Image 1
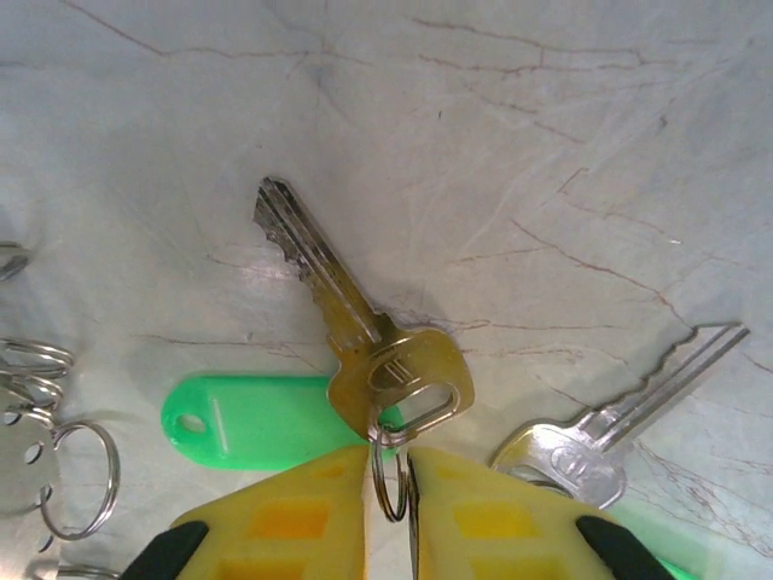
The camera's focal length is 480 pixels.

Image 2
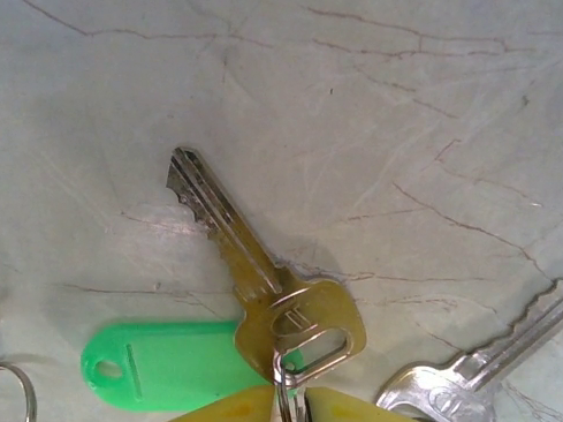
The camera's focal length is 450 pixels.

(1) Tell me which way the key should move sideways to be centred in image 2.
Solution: Left.
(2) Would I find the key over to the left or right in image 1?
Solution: Right.
